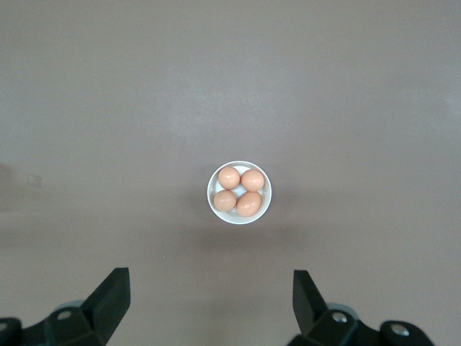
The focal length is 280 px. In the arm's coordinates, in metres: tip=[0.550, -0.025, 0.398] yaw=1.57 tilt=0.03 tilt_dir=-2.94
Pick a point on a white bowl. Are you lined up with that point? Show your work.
White bowl: at (214, 188)
Going straight down, the gripper lands at: (225, 189)
Offset right in the picture ≈ -0.023 m
Offset up in the picture ≈ 0.001 m
Picture right, in the arm's axes = (cos(yaw), sin(yaw)) = (cos(1.57), sin(1.57)) = (0.001, 1.000)
Picture up, in the arm's axes = (-sin(yaw), cos(yaw)) = (-1.000, 0.001)
Move = offset right * picture right + offset up * picture up = -0.023 * (0.001, 1.000) + 0.001 * (-1.000, 0.001) = (-0.001, -0.023) m
Target = tip + move = (0.550, -0.025) + (-0.001, -0.023) = (0.549, -0.048) m
Length of the move = sqrt((-0.001)^2 + (-0.023)^2) = 0.023 m
Lined up (within 0.02 m)? 0.023 >= 0.02, so no
